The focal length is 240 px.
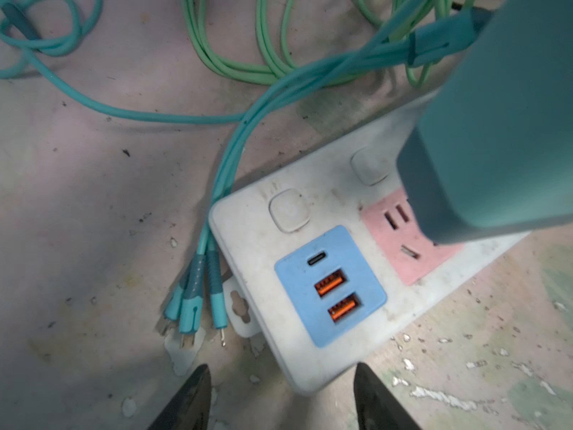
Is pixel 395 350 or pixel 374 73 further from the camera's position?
pixel 374 73

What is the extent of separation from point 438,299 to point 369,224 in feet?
0.125

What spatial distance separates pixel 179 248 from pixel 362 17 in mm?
190

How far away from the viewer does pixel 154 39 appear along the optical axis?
158mm

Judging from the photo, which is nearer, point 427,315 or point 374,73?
point 427,315

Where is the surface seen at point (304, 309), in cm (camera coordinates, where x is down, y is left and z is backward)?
(3.3, -0.7, -8.7)

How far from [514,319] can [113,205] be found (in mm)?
218

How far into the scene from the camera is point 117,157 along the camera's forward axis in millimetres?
132

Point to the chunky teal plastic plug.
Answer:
(522,123)

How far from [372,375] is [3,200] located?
18.7 centimetres

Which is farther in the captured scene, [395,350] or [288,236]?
[395,350]

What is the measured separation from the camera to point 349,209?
3.98 inches

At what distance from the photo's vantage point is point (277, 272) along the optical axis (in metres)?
0.090

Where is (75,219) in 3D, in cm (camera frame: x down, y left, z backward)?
(0.2, 10.7, -12.0)

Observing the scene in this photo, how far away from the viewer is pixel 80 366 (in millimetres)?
100

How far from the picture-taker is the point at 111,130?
137 millimetres

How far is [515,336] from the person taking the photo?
124 mm

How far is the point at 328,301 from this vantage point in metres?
0.089

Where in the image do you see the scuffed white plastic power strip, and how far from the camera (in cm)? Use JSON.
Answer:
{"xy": [239, 230], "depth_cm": 9.4}
